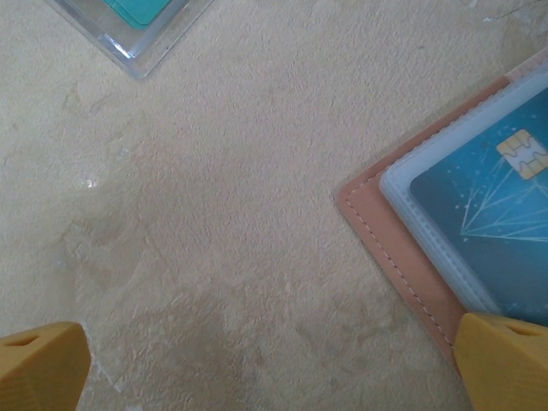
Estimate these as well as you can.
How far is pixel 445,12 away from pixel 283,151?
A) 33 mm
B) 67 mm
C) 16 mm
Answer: B)
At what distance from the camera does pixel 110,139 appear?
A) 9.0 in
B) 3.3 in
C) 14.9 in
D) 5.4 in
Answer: D)
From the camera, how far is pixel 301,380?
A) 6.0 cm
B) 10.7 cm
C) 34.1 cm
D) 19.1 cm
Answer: B)
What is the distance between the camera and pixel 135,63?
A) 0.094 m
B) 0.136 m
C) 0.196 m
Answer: B)
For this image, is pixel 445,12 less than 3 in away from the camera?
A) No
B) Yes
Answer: A)
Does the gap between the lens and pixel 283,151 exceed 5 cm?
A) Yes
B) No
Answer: A)
